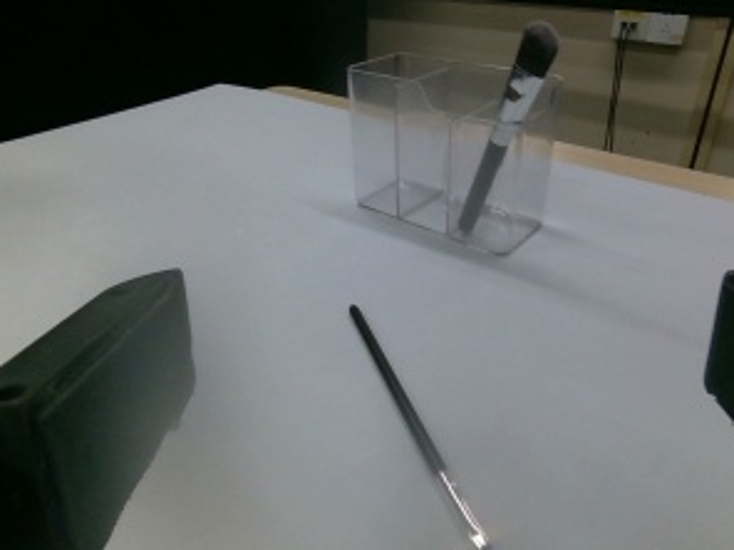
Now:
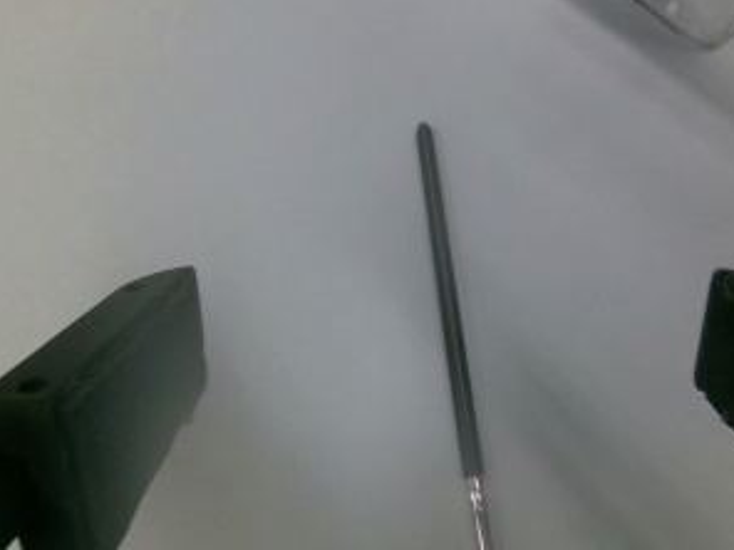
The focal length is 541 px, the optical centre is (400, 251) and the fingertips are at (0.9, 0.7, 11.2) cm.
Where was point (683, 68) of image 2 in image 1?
[494, 265]
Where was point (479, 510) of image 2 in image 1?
[453, 487]
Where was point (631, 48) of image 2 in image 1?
[462, 261]
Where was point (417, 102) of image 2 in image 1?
[346, 296]
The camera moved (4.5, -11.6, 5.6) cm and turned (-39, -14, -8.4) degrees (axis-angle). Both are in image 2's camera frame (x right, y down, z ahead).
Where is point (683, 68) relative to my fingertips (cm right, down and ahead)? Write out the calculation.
Same point in image 1: (494, 265)
Lens distortion: small
Without the rotation = (494, 265) rotated by (39, 14, 8.4) degrees = (720, -151)
Parallax in y = -151 - 68 = -219 px
Pixels from centre = -151 - 251 = -402 px
Depth = (focal length × move down - pixels from centre × move ahead) / parallax = (541 × (-11.6) - (-402) × 5.6) / (-219) = (-6275.6 - (-2251.2)) / (-219) = -4024.4 / (-219) = 18.4 cm
Right of the camera = (x - centre x) × depth / focal length = (683 - 400) × 18.4 / 541 = 9.6 cm
Down from the camera = (y - centre y) × depth / focal length = (68 - 251) × 18.4 / 541 = -6.2 cm
From the fingertips = (right, down, depth) - fingertips = (9.6, -6.2, 18.4) - (0.9, 0.7, 11.2) = (8.7, -6.9, 7.2) cm
If I closed now, would that point be between the fingertips? no
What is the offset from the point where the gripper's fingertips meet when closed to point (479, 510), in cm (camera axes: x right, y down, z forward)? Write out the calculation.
Same point in image 1: (453, 487)
Lens distortion: small
Without the rotation = (453, 487) rotated by (39, 14, 8.4) degrees = (582, 119)
Parallax in y = 119 - 510 = -391 px
Pixels from centre = 119 - 251 = -132 px
Depth = (focal length × move down - pixels from centre × move ahead) / parallax = (541 × (-11.6) - (-132) × 5.6) / (-391) = (-6275.6 - (-739.2)) / (-391) = -5536.4 / (-391) = 14.2 cm
Right of the camera = (x - centre x) × depth / focal length = (479 - 400) × 14.2 / 541 = 2.1 cm
Down from the camera = (y - centre y) × depth / focal length = (510 - 251) × 14.2 / 541 = 6.8 cm
From the fingertips = (right, down, depth) - fingertips = (2.1, 6.8, 14.2) - (0.9, 0.7, 11.2) = (1.2, 6.1, 3.0) cm
If I closed now, would that point be between the fingertips? no
